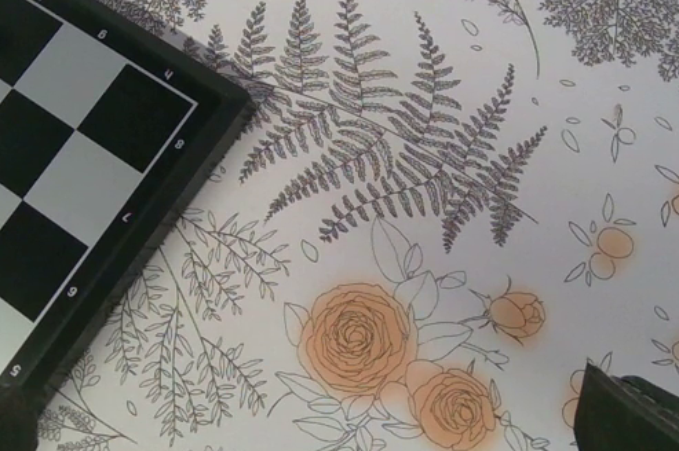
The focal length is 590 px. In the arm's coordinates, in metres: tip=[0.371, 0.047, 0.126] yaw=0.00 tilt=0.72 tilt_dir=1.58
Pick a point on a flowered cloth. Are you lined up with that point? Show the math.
Flowered cloth: pixel (575, 145)
Where the gripper would land if lowered straight down: (325, 392)
Offset right in the picture: about 0.095 m
Offset up in the picture: about 0.089 m
Picture right, in the arm's axes = (cos(yaw), sin(yaw)) = (cos(0.00), sin(0.00)) = (1.000, 0.000)
Picture up, in the arm's axes = (-sin(yaw), cos(yaw)) = (0.000, 1.000)
Move = offset right * picture right + offset up * picture up = 0.095 * (1.000, 0.000) + 0.089 * (0.000, 1.000) = (0.095, 0.089) m
Goal = tip + move = (0.371, 0.047) + (0.095, 0.089) = (0.466, 0.136) m
Distance to move = sqrt(0.095^2 + 0.089^2) = 0.130 m
Lined up (within 0.02 m)? 0.130 >= 0.02, so no
